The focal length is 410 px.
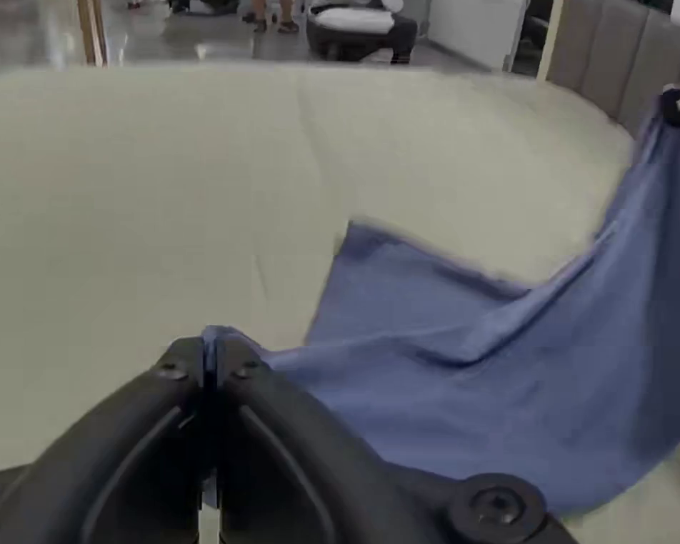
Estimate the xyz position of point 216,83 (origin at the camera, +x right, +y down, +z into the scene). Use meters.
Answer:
(-0.246, -0.389, 0.745)

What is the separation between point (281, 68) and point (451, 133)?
42.8 cm

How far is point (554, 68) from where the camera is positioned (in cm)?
115.8

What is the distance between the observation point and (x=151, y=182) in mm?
470

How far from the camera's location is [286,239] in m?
0.452

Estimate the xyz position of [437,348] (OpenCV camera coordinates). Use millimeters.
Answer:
(91, 72, 373)

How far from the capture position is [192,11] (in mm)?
2848

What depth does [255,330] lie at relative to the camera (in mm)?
361

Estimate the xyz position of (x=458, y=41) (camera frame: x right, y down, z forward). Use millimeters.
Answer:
(1059, -1717, 2862)

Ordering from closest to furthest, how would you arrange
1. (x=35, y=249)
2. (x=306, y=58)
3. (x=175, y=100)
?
1. (x=35, y=249)
2. (x=175, y=100)
3. (x=306, y=58)

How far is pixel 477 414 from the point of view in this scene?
0.341 metres

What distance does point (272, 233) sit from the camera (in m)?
0.454

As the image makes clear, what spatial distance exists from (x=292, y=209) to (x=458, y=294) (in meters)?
0.219

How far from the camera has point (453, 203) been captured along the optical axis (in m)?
0.573

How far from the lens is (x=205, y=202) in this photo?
0.467 meters

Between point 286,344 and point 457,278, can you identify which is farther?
point 457,278

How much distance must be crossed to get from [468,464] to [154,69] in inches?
35.64

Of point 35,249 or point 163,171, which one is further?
point 163,171

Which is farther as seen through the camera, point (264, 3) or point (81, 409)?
point (264, 3)

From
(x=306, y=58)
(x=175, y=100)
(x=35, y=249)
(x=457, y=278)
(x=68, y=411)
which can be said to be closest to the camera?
(x=68, y=411)

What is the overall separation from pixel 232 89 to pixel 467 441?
2.382 feet

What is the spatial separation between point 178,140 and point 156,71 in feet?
1.137

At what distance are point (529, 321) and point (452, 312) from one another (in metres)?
0.086
